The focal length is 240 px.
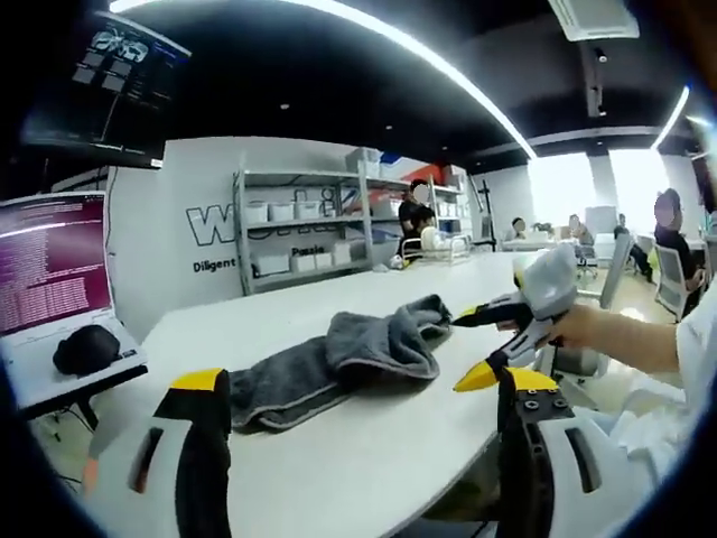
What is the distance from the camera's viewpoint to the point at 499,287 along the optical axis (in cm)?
73.8

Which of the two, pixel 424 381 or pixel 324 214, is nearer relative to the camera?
pixel 424 381

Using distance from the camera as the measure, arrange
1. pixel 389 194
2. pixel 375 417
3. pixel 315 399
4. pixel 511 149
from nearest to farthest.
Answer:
pixel 375 417 < pixel 315 399 < pixel 389 194 < pixel 511 149

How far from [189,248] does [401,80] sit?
3187 mm

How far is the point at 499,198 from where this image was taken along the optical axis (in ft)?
17.917

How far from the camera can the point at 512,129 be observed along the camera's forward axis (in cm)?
286.7

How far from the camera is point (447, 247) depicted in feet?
4.679

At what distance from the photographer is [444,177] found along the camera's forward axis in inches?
206.70

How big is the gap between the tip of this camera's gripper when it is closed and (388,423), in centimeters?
16.5

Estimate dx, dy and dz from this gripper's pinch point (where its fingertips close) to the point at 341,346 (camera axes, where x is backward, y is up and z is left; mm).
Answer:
(-223, -69, 31)

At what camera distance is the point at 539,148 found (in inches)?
160.92

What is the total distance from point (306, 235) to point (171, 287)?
1.887 m

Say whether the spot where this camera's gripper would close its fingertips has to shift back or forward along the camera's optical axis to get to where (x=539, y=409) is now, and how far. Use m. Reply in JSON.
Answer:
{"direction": "back", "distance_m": 0.068}

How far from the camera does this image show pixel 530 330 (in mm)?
212

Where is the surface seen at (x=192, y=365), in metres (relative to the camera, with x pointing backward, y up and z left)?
(-0.367, -0.202, 0.354)

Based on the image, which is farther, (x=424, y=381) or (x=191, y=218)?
(x=191, y=218)

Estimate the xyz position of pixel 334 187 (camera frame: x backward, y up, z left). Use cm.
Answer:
(-338.6, 120.5, 42.6)

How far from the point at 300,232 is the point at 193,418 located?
3.157 metres

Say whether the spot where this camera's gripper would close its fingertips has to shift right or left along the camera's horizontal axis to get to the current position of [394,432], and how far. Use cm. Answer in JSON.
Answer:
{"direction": "right", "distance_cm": 3.7}

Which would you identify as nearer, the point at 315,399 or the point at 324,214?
the point at 315,399

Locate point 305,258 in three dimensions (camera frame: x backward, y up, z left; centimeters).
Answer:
(-273.0, 12.0, 67.7)

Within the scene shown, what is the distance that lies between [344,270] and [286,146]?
6.491 feet

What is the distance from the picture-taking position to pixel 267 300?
3.173 ft

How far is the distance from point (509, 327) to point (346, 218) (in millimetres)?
2671

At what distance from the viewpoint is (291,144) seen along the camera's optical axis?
116.40 inches

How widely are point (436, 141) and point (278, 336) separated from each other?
4.607m

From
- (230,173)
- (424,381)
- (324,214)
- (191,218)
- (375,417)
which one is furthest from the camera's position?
(324,214)
